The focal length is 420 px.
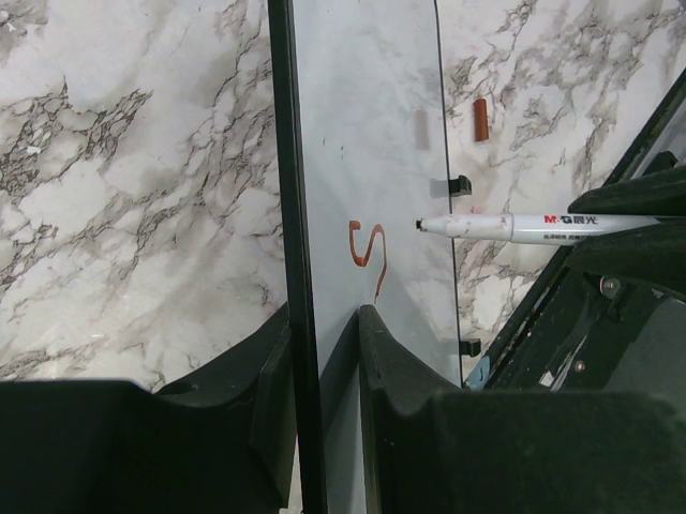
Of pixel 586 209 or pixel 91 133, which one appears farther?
pixel 91 133

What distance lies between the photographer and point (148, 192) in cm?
31.8

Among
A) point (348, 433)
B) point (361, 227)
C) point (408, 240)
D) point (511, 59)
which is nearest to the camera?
point (348, 433)

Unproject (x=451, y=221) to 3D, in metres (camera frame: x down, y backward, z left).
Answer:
(-0.014, -0.139, -0.035)

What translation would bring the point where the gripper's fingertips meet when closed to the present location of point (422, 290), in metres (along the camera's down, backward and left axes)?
(-0.002, -0.103, -0.052)

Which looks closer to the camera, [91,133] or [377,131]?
[377,131]

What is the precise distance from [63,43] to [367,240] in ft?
0.964

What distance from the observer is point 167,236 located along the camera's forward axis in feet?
1.057

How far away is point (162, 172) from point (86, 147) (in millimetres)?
54

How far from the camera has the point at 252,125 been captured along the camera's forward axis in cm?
34.4

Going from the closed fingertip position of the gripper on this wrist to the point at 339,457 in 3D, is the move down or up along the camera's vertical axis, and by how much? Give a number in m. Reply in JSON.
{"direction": "down", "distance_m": 0.039}

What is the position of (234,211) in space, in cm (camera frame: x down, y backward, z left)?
(-4.1, -33.9, 9.0)

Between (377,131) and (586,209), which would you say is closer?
(586,209)

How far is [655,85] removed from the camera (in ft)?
1.661

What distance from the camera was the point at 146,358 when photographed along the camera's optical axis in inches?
12.48

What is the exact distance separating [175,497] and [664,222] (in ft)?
0.440

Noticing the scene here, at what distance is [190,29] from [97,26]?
0.065 meters

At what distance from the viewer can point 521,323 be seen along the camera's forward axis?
0.439 metres

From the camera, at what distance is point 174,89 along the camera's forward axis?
1.063 ft

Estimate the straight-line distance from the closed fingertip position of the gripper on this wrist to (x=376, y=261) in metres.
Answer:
0.033

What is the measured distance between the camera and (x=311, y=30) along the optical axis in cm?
12.4

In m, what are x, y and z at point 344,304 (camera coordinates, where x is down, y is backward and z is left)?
(0.014, -0.134, 0.000)

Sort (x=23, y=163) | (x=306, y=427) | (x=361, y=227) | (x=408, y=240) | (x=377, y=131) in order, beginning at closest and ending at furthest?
(x=306, y=427) → (x=361, y=227) → (x=377, y=131) → (x=408, y=240) → (x=23, y=163)

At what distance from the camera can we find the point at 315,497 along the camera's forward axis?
0.361ft

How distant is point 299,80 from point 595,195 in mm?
94

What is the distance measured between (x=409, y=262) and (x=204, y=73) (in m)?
0.236

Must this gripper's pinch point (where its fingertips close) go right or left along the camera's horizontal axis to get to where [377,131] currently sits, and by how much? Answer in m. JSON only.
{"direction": "right", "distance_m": 0.020}
